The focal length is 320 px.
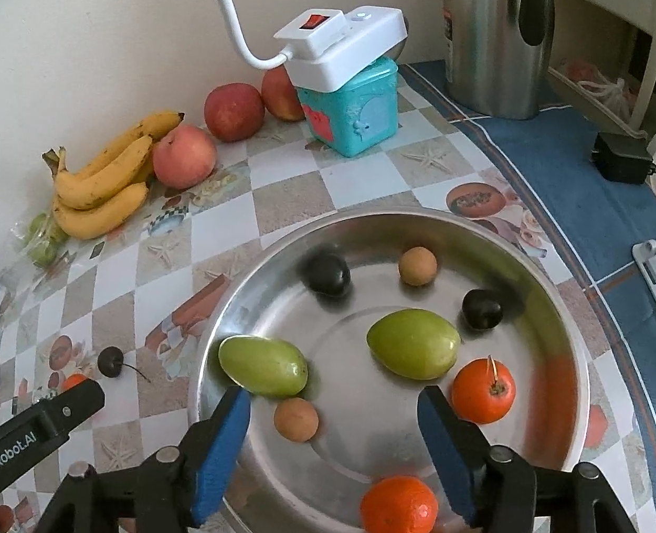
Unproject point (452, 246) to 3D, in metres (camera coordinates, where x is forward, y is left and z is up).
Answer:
(0.205, -0.083, 0.015)

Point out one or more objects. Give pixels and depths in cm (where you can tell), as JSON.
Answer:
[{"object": "steel bowl", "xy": [558, 347], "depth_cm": 14.8}, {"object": "teal box", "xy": [359, 111], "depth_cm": 25.9}, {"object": "black adapter", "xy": [621, 157]}, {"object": "steel kettle", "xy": [495, 32]}]

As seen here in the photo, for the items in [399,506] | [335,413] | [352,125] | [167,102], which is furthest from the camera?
[167,102]

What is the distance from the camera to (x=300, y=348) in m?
0.208

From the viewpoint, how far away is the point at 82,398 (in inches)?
4.85

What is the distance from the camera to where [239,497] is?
0.141m

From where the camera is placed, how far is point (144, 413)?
20.3 cm

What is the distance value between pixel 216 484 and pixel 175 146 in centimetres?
32.0

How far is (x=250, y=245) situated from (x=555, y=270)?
243 millimetres

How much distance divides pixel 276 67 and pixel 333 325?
0.303 metres

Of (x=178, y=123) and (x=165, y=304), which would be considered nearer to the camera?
(x=165, y=304)

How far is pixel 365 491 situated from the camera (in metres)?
0.151

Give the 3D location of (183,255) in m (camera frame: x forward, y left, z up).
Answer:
(0.276, 0.132, 0.013)

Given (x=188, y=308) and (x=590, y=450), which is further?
(x=188, y=308)

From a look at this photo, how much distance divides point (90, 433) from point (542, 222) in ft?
1.421

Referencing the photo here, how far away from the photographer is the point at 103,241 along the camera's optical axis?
32.8 cm

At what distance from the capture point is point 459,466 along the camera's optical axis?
0.196 feet

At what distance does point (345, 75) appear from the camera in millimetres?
220
